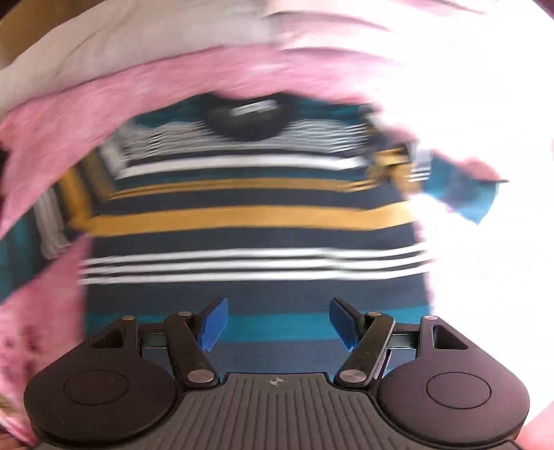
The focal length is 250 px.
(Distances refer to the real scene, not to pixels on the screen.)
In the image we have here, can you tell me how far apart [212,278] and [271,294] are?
6.2 cm

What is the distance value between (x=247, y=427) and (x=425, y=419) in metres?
0.038

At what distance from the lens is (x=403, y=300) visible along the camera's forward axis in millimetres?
254

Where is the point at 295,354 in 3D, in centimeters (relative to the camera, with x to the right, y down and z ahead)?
(2.3, 11.2, 22.8)

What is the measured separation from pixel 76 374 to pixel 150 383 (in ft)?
0.073

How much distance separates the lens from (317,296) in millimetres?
252

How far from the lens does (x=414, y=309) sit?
0.250 m

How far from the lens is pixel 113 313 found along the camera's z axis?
0.238m

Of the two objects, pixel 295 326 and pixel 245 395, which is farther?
pixel 295 326

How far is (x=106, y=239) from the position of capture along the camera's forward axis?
0.271 meters

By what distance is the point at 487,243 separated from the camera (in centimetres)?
28.8

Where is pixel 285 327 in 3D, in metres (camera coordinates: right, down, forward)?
(0.014, 0.087, 0.239)

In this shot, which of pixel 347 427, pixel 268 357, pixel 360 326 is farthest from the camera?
pixel 268 357

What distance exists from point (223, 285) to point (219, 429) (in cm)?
21.8

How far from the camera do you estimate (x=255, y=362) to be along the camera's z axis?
8.81 inches

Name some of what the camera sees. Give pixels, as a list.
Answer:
- pink bed cover (69, 114)
- striped sweater (249, 215)

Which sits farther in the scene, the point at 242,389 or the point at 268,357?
the point at 268,357

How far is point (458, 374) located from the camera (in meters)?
0.048
